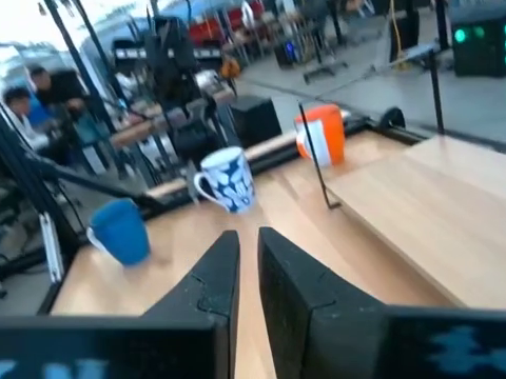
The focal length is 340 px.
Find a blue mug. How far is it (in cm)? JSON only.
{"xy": [116, 231], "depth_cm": 59.2}
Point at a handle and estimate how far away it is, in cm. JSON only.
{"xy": [198, 177], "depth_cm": 63.6}
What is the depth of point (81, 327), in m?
0.034
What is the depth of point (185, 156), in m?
0.735
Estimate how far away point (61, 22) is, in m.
3.781
